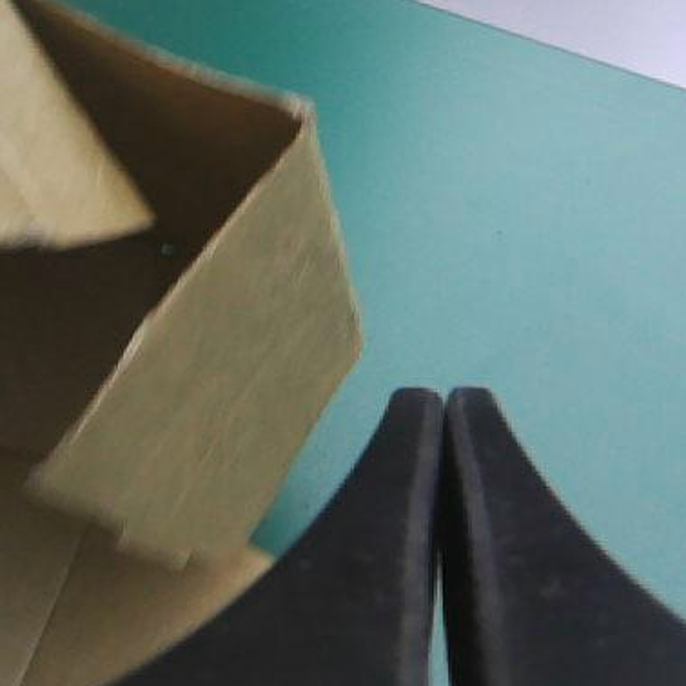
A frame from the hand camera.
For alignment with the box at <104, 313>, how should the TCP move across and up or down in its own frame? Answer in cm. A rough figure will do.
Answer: left 17 cm, down 14 cm
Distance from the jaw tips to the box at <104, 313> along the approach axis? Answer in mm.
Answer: 315 mm
